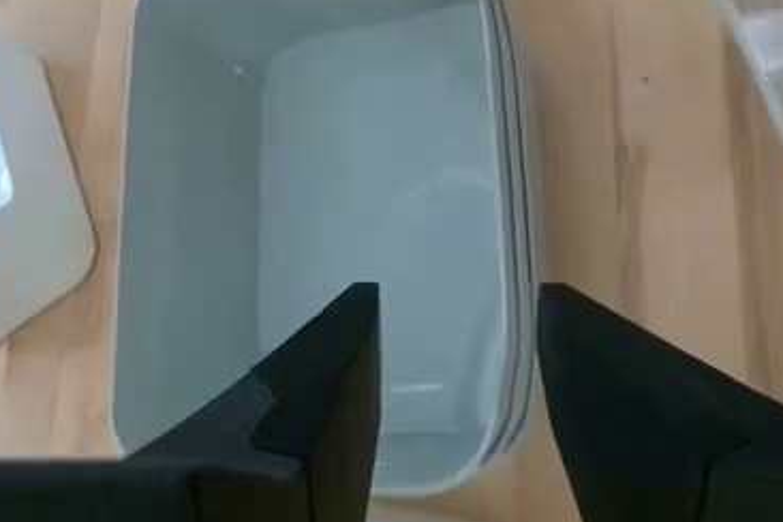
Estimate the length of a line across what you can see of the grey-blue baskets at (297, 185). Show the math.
Actual size: about 15.1 cm
Edges: (125, 178), (529, 195)
Apparent size = sqrt((529 - 125)^2 + (195 - 178)^2) = 404 px
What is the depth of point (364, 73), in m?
0.324
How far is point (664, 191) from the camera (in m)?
0.301
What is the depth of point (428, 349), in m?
0.311
